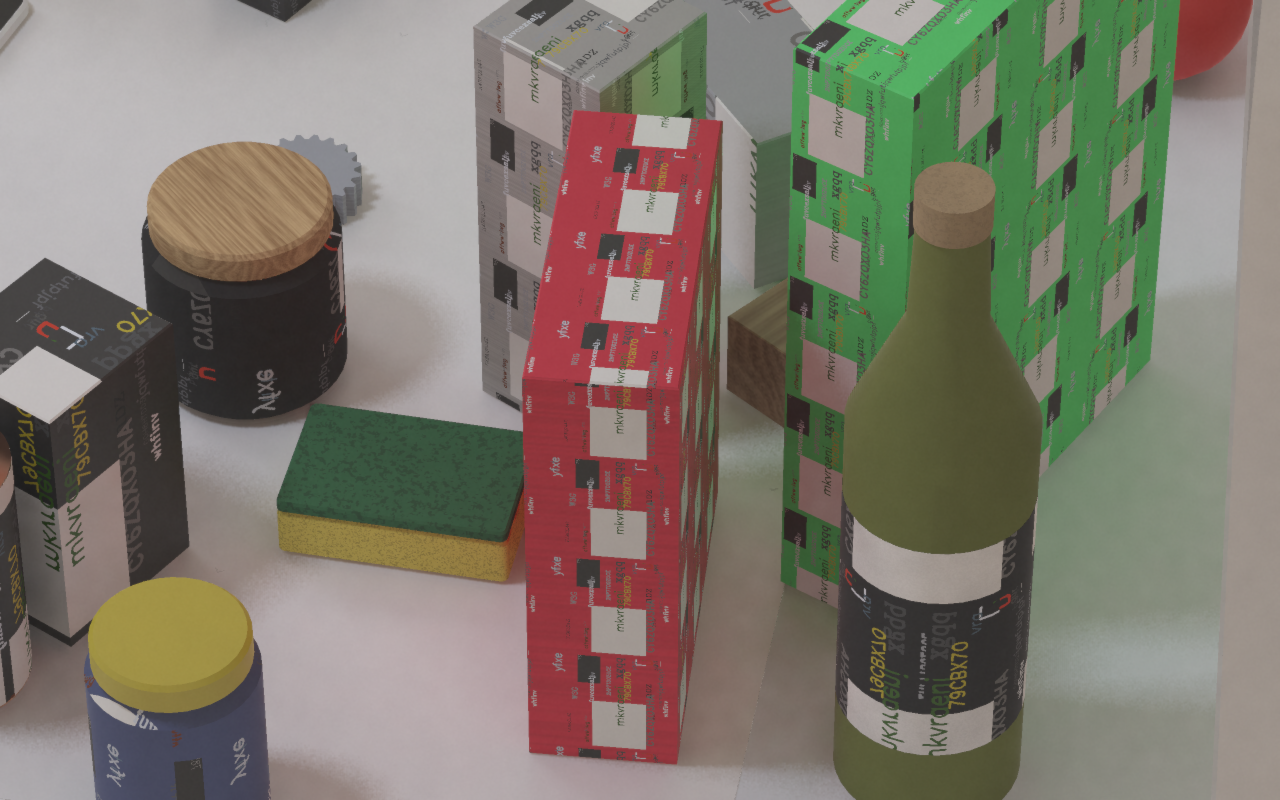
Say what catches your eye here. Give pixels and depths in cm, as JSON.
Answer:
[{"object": "sponge", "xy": [404, 492], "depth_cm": 231.7}, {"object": "jar", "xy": [176, 695], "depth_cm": 213.2}]

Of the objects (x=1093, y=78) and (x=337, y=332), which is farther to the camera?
(x=337, y=332)

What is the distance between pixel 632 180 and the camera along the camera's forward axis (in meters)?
2.194

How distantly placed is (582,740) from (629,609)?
0.257 ft

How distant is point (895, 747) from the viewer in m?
2.191

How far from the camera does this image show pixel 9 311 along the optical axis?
2255 mm

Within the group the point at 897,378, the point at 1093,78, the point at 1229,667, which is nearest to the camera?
the point at 897,378

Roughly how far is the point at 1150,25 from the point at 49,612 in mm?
514

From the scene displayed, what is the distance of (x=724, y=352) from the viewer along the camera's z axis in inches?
95.55

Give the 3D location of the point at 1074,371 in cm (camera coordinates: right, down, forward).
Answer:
(18.5, -1.2, 235.2)

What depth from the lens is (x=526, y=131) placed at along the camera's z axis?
228.6cm

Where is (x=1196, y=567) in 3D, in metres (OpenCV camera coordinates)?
(0.234, 0.070, 2.327)

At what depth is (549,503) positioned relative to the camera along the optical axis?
2150mm

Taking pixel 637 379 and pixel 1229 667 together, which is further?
pixel 1229 667

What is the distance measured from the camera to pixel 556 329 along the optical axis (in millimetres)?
2127

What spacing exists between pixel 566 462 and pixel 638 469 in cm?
2.8

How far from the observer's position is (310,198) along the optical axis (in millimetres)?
2358

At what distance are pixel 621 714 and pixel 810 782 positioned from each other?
0.269 feet
